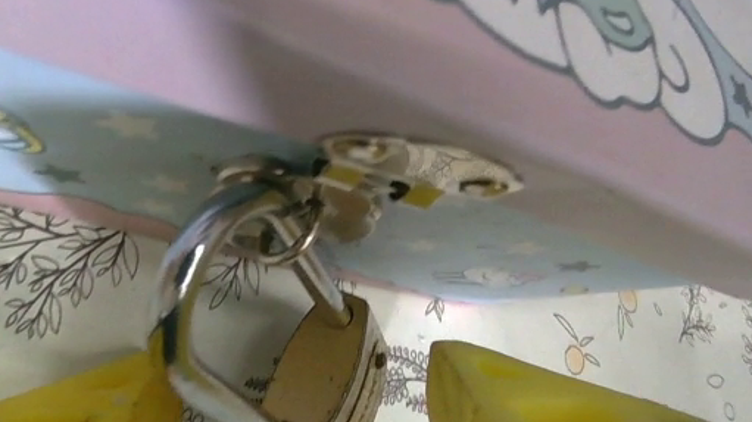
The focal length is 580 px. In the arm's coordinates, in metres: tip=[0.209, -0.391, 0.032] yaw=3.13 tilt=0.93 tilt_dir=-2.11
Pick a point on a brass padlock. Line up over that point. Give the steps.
Brass padlock: pixel (325, 391)
Where the gripper would land: (298, 373)
Offset right in the image ~ 0.004 m
Offset up in the image ~ -0.003 m
Image right, in the arm's axes = (cos(yaw), sin(yaw)) = (cos(3.13), sin(3.13)) = (-1.000, 0.012)
Image up, in the arm's axes = (-sin(yaw), cos(yaw)) = (-0.012, -1.000)
Move = offset right * image right + offset up * image up = 0.004 * (-1.000, 0.012) + (-0.003) * (-0.012, -1.000) = (-0.004, 0.003) m
Target = tip + move = (0.209, -0.391) + (-0.004, 0.003) = (0.205, -0.388) m
Distance to move = sqrt((-0.004)**2 + 0.003**2) = 0.005 m
Already lined up (within 0.02 m)? 0.005 < 0.02, so yes
